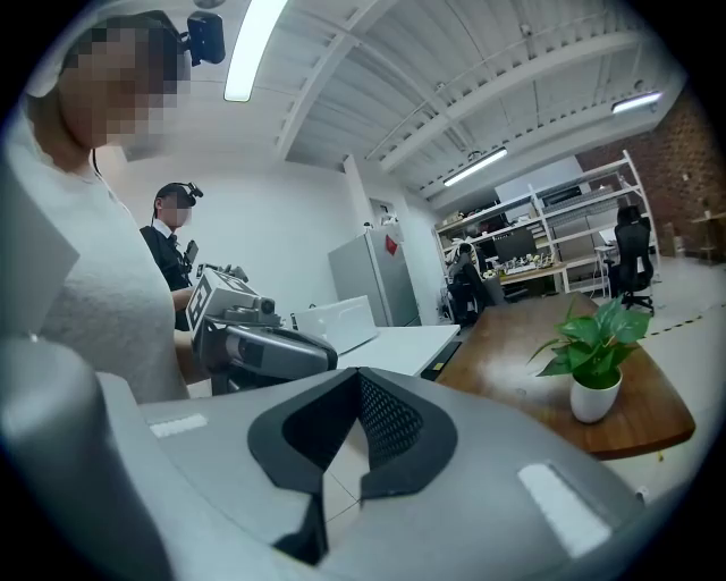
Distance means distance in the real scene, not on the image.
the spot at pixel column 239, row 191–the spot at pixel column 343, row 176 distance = 1.38m.
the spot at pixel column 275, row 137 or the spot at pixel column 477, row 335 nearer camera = The spot at pixel column 477, row 335.
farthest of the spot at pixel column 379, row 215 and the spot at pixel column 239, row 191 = The spot at pixel column 379, row 215.
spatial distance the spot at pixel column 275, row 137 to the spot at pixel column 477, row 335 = 2.53m.
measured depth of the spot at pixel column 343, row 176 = 2.14m.
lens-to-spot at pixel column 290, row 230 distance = 1.58m.
